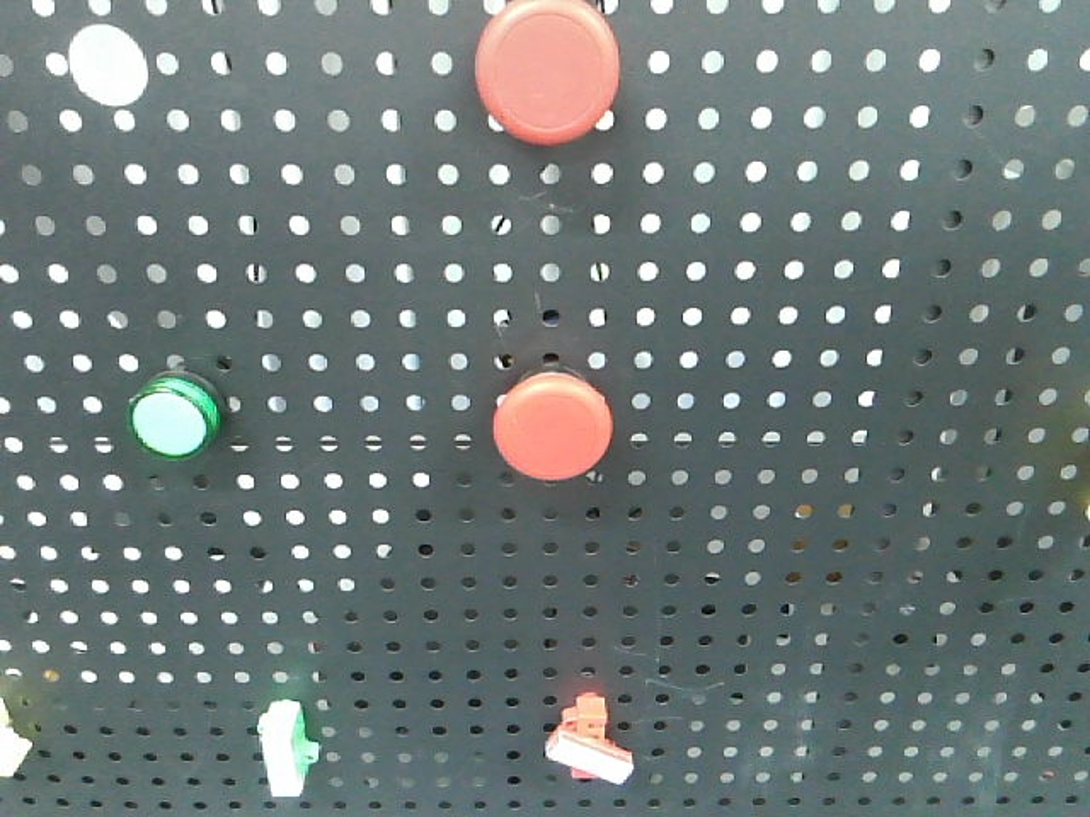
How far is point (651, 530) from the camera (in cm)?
31.6
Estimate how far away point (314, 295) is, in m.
0.273
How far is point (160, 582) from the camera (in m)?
0.326
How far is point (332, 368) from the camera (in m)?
0.285
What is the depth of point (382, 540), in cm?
31.7
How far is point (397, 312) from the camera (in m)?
0.277
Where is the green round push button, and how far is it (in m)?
(172, 416), 0.280 m
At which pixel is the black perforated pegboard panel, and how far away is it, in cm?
(372, 439), 29.8 cm
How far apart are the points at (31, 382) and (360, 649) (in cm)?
15.7
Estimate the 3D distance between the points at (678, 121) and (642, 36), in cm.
2.6
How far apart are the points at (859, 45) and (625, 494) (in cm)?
16.4
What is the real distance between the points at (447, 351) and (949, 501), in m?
0.195
